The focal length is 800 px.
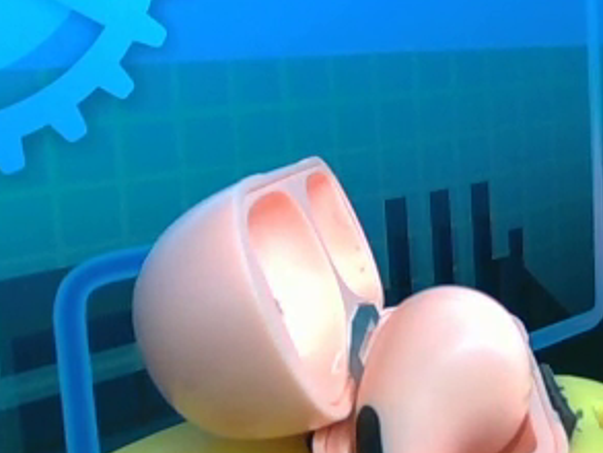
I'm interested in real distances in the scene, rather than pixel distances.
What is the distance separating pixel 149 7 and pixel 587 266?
1.495 feet

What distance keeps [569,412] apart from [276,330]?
0.030 m

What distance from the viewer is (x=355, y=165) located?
571 millimetres

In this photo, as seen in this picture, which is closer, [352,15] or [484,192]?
[352,15]

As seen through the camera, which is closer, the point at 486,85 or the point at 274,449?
the point at 274,449

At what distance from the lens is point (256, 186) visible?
8.0 centimetres

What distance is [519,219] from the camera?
2.177ft

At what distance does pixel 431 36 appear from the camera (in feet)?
1.944

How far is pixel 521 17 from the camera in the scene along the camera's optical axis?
638 millimetres

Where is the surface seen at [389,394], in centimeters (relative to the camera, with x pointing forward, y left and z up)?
(7.1, -0.8, -1.4)

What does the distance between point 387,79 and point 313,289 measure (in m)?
0.511

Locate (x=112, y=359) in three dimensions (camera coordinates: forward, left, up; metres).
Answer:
(0.499, 0.107, -0.075)

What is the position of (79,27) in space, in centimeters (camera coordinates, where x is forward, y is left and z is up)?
(46.4, 12.3, 11.2)

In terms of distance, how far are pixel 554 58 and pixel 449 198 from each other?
6.54 inches

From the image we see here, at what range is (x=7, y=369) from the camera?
46.9 cm

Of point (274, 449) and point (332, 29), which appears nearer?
point (274, 449)

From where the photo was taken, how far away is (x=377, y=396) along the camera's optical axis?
72 millimetres

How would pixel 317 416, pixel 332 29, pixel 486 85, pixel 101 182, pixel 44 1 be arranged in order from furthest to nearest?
1. pixel 486 85
2. pixel 332 29
3. pixel 101 182
4. pixel 44 1
5. pixel 317 416

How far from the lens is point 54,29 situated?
45.8 centimetres

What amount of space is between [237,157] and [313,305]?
1.474ft

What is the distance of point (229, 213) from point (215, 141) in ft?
1.465

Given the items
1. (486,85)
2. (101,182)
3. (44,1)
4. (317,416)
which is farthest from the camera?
(486,85)

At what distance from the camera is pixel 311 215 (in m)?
0.089
